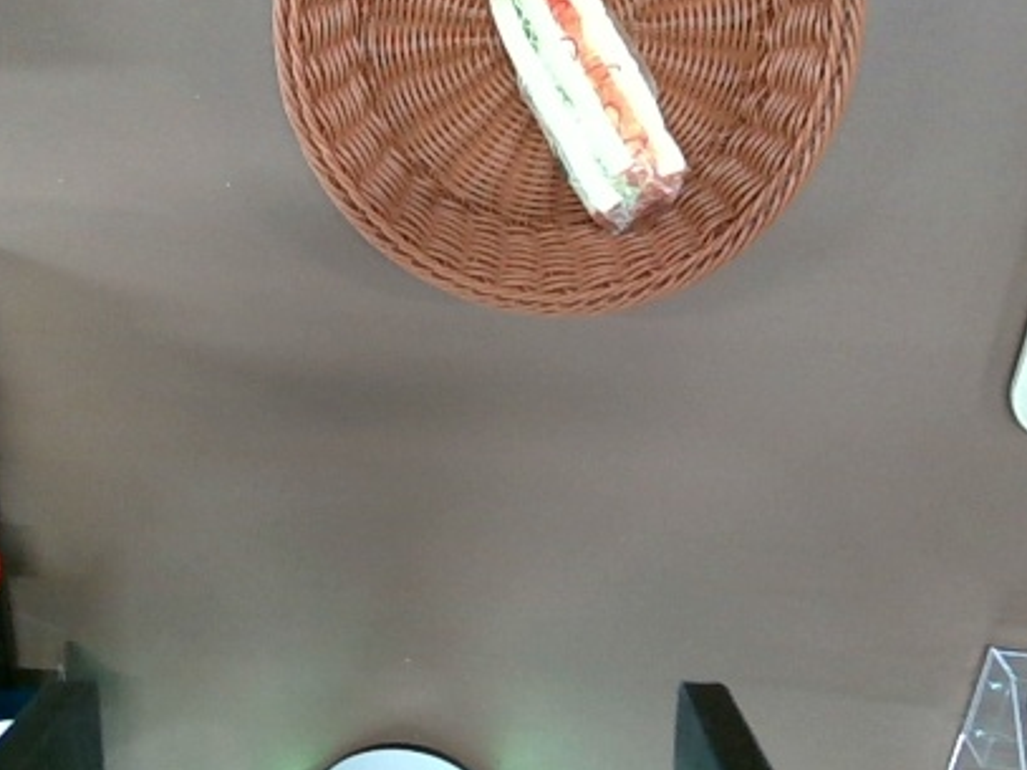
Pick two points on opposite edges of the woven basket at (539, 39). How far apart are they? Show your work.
Actual span ≈ 29.0 cm
Edge pixels: (276, 39), (859, 39)
Span in the image = 859 − 276 = 583 px
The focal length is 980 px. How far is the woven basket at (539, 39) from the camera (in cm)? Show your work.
Depth = focal length × actual span ÷ span in the image = 980 × 29.0 ÷ 583 = 48.7 cm
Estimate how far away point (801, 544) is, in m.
0.65
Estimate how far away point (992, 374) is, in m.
0.59
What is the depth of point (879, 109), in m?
0.54
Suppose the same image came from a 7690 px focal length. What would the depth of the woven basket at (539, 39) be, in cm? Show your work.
Depth = focal length × actual span ÷ span in the image = 7690 × 29.0 ÷ 583 = 382.5 cm
